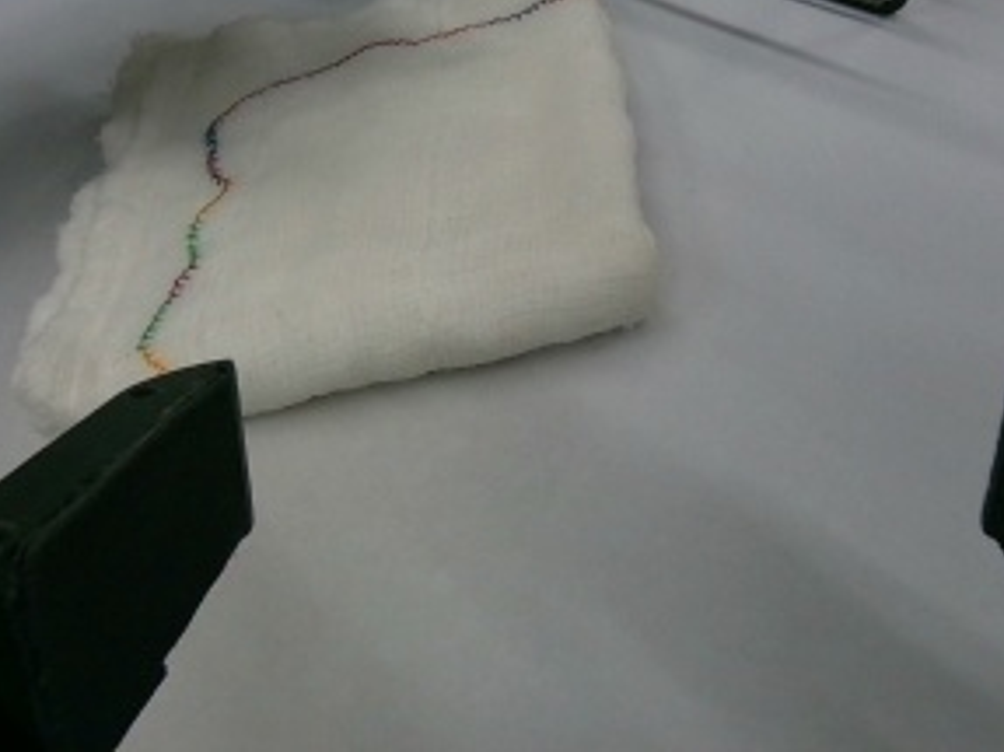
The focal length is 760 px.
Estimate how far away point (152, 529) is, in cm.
7.2
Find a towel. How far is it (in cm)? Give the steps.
Location: (369, 197)
Edges: (56, 264), (630, 125)
Size in pixels = √((630 - 56)² + (264 - 125)²) = 591 px
True size ≈ 14.3 cm
Depth = focal length × true size / size in pixels = 760 × 14.3 / 591 = 18.4 cm
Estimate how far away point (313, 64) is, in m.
0.212
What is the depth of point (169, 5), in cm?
27.6
